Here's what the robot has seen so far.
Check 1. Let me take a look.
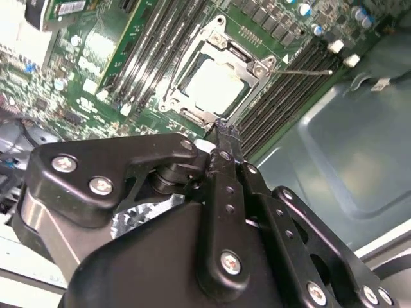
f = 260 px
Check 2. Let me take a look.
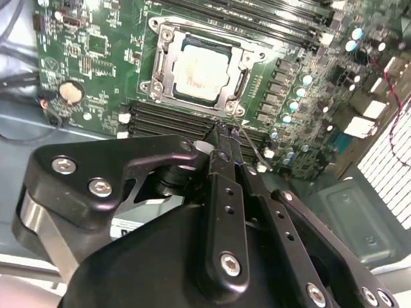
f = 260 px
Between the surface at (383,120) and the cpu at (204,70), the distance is 16 centimeters.
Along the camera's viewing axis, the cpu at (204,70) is 22 centimeters out.
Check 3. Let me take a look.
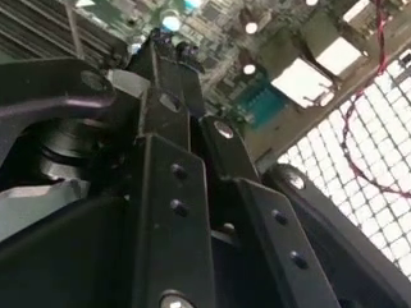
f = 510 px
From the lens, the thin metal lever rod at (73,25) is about 22 centimeters away.
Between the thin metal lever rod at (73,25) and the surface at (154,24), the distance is 4 centimeters.
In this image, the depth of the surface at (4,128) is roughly 9 centimeters.
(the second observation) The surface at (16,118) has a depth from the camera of 25 centimeters.
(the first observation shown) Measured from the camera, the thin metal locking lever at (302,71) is 23 centimeters away.
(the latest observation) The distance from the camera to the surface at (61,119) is 10 centimeters.
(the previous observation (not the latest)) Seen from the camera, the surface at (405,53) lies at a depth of 21 centimeters.
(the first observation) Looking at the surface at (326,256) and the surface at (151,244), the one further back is the surface at (326,256).
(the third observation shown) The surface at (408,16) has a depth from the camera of 21 centimeters.
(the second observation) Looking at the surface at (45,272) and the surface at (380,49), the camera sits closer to the surface at (45,272).
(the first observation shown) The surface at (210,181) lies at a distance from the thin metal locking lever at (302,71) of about 18 centimeters.
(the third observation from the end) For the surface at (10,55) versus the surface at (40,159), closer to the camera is the surface at (40,159).
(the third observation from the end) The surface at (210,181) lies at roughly 10 centimeters from the camera.
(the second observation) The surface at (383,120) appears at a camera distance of 22 centimeters.
